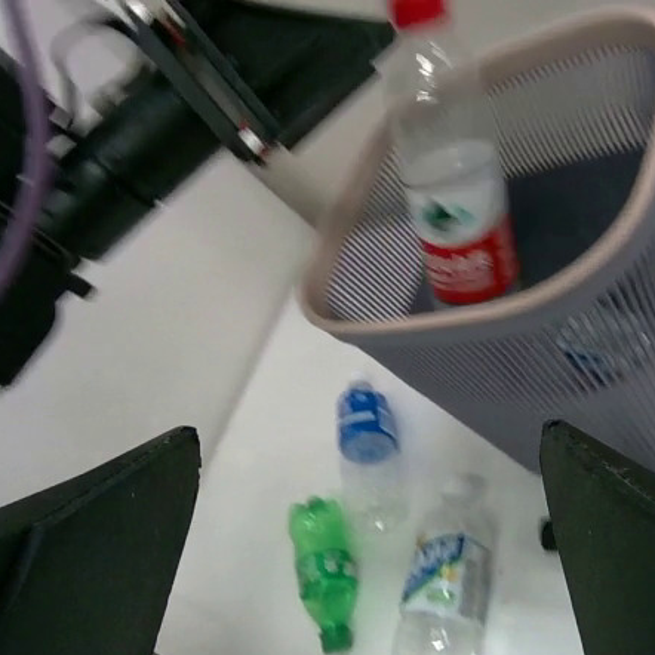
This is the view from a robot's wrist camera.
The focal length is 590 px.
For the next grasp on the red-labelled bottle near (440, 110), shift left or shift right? Right!
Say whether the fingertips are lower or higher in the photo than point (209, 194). Lower.
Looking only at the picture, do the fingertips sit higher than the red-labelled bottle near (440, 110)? No.
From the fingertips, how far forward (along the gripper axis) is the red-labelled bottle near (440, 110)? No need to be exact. Approximately 25 centimeters.
